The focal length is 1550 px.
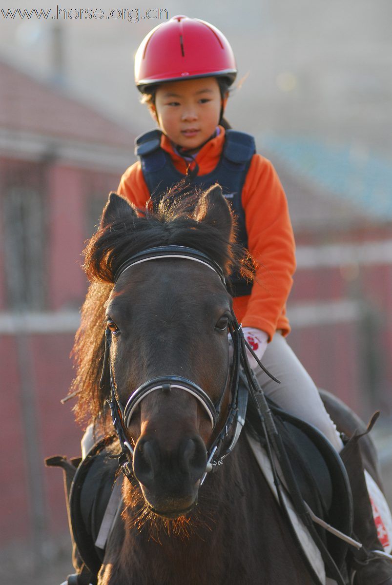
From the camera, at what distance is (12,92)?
27.5 meters

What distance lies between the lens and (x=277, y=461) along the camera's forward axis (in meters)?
6.20

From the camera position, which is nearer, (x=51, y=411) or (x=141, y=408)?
(x=141, y=408)

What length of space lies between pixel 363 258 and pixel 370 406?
144 inches

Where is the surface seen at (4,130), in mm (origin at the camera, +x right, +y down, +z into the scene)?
(-2842, -2405, 22937)

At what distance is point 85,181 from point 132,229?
23.2m

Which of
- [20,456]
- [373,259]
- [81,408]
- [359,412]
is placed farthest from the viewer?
[373,259]

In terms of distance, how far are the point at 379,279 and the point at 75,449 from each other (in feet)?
60.5

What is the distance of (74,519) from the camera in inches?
262

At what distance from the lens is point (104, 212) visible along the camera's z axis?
19.2 feet

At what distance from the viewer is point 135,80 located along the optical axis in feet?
24.6

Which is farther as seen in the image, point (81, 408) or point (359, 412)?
point (359, 412)

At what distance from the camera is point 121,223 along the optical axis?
5.67 m

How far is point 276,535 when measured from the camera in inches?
227

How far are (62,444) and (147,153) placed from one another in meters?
13.9

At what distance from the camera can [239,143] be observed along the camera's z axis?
23.9 feet

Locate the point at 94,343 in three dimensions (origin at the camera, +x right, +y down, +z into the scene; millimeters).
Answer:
(-378, 193, 5797)

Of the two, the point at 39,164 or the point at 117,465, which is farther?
the point at 39,164

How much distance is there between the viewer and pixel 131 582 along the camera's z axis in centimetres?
539

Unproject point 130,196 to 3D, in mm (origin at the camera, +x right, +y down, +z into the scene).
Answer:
(-314, -457, 7379)

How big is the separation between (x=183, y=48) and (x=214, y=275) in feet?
6.55

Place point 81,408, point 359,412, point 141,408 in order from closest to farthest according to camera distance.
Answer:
1. point 141,408
2. point 81,408
3. point 359,412

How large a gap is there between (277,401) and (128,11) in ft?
14.2
